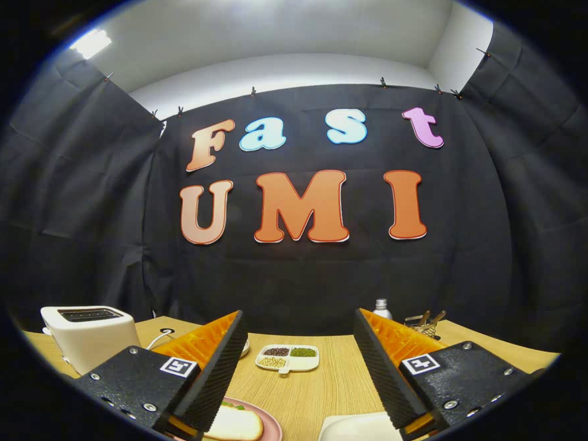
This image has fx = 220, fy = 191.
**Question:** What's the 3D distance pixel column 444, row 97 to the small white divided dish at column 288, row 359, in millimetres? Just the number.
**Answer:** 1659

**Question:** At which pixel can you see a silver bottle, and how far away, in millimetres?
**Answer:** column 380, row 307, 454 millimeters

